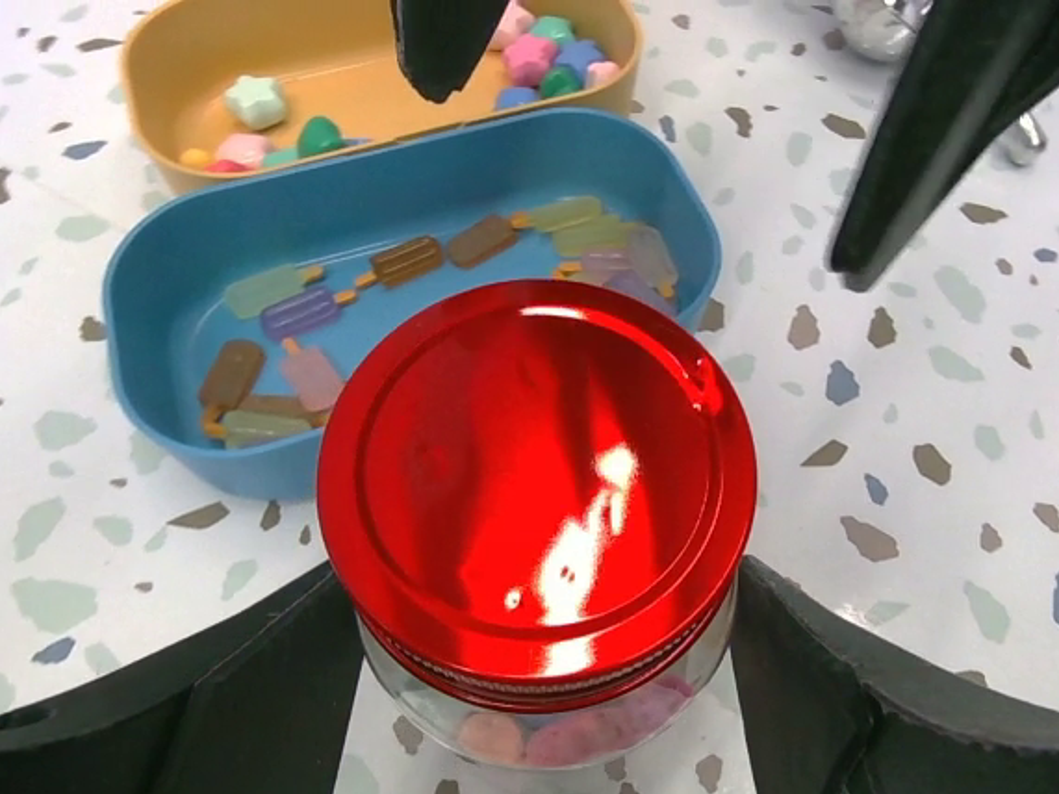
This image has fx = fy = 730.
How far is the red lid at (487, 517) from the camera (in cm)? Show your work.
True span ≈ 6.0 cm
Edges: (347, 588), (735, 394)
Apparent span = sqrt((735 - 347)^2 + (588 - 394)^2) = 434 px
Distance = focal length * true span / apparent span = 730 * 6.0 / 434 = 10.1 cm
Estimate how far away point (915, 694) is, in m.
0.077
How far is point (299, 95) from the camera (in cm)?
30.7
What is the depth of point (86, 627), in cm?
21.5
